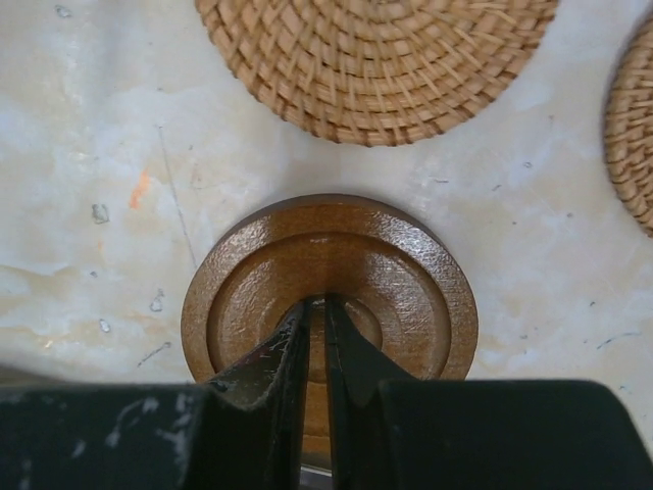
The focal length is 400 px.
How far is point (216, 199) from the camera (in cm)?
13.8
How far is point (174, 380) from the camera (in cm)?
16.9
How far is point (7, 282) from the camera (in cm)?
14.9
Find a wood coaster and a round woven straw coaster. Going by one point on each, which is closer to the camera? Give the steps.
Wood coaster: at (354, 247), depth ≈ 13.9 cm
Round woven straw coaster: at (363, 71), depth ≈ 11.8 cm
Compare the depths: 11.8 < 13.9
Closer: round woven straw coaster
